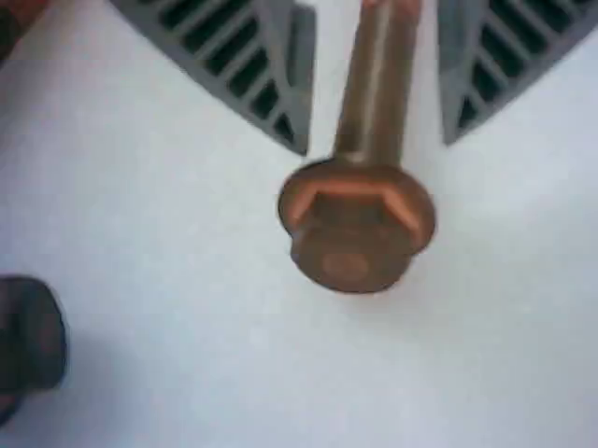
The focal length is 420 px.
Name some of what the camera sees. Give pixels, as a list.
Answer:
- bolt (355, 225)

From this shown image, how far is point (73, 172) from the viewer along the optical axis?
118 millimetres

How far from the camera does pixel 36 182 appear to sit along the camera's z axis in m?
0.119

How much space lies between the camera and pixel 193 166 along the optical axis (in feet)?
0.394

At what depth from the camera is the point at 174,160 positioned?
118mm

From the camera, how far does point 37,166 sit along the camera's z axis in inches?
4.55

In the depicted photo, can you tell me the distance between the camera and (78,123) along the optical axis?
0.360ft

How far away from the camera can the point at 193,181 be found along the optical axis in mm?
123

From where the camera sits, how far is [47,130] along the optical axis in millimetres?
110
